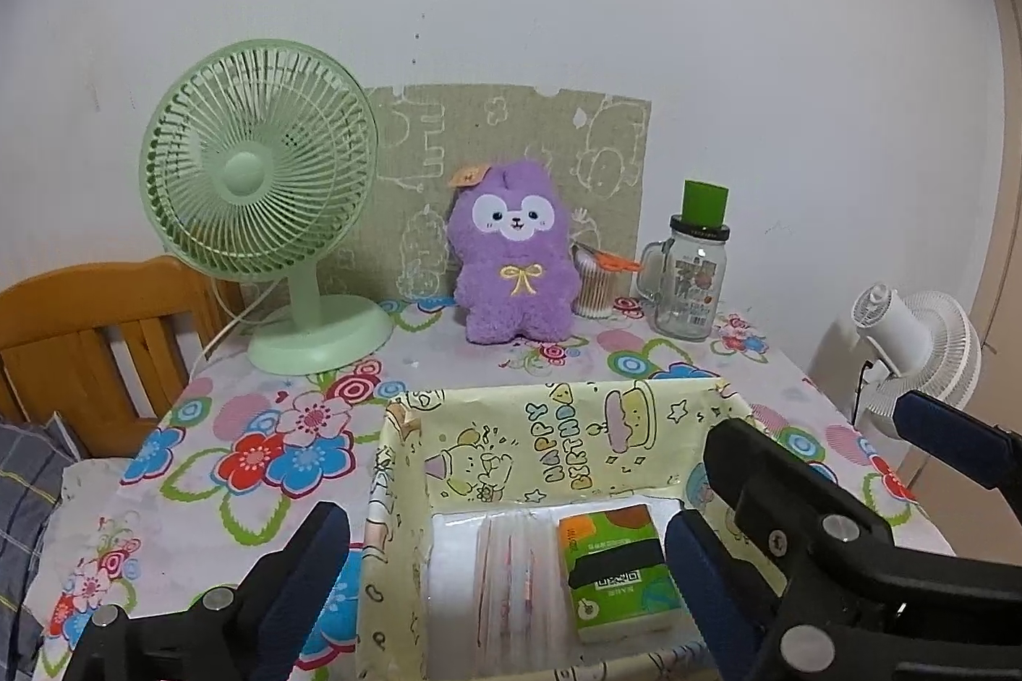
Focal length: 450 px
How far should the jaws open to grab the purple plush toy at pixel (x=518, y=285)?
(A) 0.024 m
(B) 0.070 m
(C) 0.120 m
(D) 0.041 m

C

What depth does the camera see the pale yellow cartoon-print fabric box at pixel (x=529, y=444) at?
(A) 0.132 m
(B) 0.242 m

B

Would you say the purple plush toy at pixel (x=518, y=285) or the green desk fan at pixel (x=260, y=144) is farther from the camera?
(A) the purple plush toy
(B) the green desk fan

A

